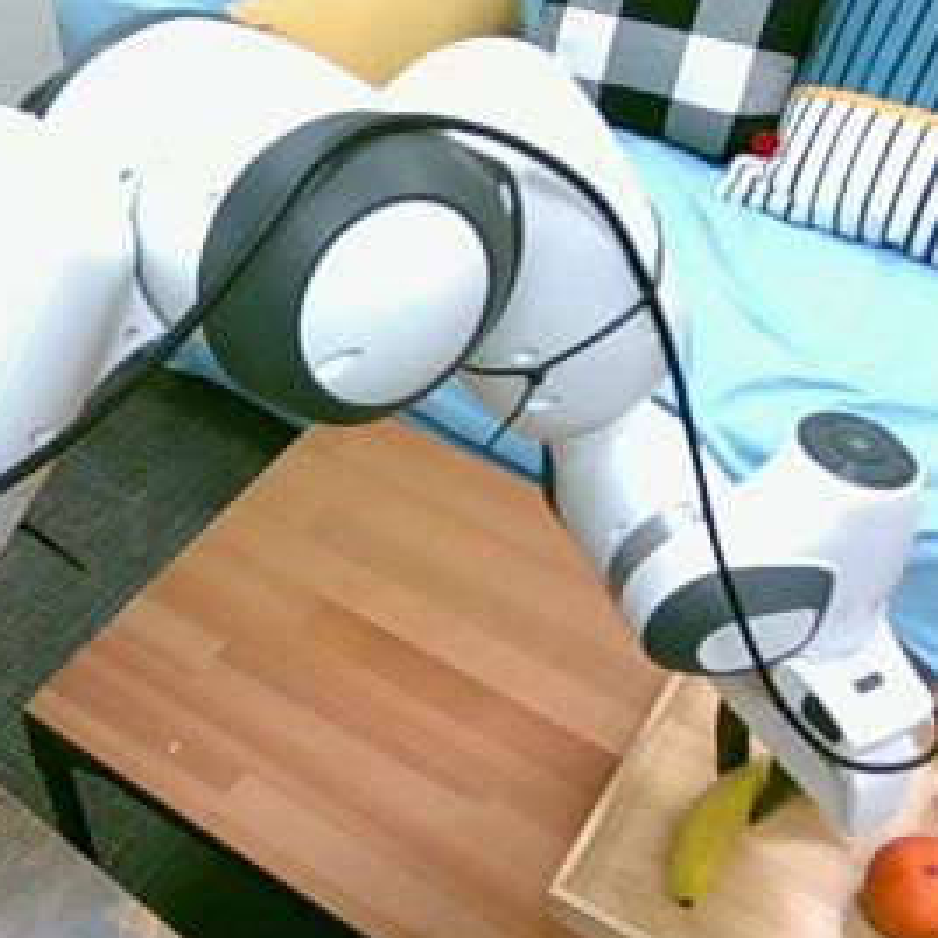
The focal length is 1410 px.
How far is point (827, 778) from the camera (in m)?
0.894
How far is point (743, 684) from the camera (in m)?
0.951
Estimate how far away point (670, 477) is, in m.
0.813
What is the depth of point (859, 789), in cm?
85.8
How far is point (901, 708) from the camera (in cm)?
84.0
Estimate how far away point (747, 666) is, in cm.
79.1
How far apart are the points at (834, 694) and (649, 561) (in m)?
0.156
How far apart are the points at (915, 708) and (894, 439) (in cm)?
17.1
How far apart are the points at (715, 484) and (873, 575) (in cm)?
10.1
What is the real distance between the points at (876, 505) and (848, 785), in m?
0.206
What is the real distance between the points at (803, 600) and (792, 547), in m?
0.029
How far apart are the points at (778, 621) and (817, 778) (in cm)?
18.9
